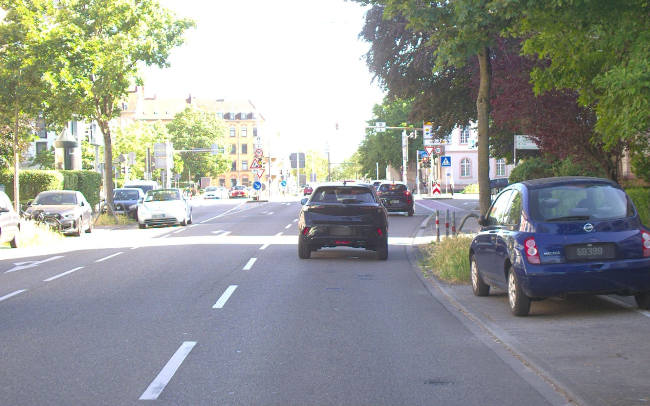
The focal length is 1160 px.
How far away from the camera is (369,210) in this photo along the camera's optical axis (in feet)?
72.0

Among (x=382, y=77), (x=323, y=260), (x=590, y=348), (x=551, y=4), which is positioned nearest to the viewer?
(x=590, y=348)

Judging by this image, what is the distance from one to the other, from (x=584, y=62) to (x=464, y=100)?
101 feet

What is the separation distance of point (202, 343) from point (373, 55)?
43.5 metres

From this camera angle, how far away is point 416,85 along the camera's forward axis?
49.8 meters

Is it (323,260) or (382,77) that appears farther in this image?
(382,77)

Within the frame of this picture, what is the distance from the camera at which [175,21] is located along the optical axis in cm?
4766

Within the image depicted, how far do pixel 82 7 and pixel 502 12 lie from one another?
1209 inches

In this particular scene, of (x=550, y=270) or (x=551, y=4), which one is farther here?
(x=551, y=4)

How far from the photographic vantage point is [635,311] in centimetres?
1326

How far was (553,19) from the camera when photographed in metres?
20.6

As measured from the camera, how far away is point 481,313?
13.6 m

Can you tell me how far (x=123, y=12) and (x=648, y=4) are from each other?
98.6ft

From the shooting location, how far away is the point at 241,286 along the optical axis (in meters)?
17.0

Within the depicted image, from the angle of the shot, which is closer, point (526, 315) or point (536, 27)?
point (526, 315)

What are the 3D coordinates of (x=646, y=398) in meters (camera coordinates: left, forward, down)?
(-2.31, 8.26, 1.42)

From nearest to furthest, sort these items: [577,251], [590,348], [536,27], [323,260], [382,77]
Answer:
1. [590,348]
2. [577,251]
3. [536,27]
4. [323,260]
5. [382,77]

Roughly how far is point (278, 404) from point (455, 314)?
6146 millimetres

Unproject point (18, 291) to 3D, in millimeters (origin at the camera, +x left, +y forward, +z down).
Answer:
(4427, 16860, 1336)

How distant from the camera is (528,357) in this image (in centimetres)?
1025

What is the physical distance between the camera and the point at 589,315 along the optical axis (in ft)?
42.6

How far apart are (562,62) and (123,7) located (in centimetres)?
2236

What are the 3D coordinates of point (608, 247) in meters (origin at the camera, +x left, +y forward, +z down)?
(-3.09, 12.54, 0.52)
